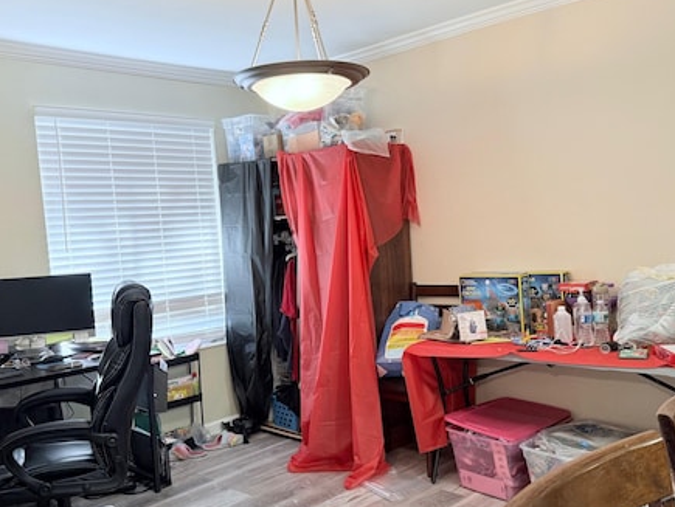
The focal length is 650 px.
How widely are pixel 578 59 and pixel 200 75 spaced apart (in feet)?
8.13

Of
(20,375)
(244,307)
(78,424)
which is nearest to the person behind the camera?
(78,424)

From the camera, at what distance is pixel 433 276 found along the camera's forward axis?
408 centimetres

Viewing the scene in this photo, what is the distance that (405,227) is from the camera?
4.16m

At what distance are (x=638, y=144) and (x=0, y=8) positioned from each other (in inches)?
123

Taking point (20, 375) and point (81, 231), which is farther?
point (81, 231)

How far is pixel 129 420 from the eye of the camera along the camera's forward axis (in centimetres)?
259

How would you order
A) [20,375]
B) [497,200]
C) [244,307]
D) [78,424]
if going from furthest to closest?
[244,307], [497,200], [20,375], [78,424]

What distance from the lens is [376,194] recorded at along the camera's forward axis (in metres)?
3.87

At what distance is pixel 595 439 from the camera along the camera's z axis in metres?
3.14

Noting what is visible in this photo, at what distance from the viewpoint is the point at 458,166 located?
3901 millimetres

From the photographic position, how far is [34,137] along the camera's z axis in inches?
150

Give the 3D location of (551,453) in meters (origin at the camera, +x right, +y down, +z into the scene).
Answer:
(1.01, 0.94, 3.04)

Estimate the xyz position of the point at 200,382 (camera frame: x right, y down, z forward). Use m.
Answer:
(-0.93, 0.88, 4.43)

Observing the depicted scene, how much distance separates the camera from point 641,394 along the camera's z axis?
3239 mm

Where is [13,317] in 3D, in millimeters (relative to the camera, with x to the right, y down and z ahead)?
(-1756, 346, 3515)

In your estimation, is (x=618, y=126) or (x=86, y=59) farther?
(x=86, y=59)

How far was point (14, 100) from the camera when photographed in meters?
3.74

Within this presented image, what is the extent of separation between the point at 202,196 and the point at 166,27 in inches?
54.0

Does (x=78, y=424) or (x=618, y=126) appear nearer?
(x=78, y=424)

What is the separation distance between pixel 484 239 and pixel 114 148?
2.39m

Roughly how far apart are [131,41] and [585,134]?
2.55 meters

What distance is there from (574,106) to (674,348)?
1.36 metres
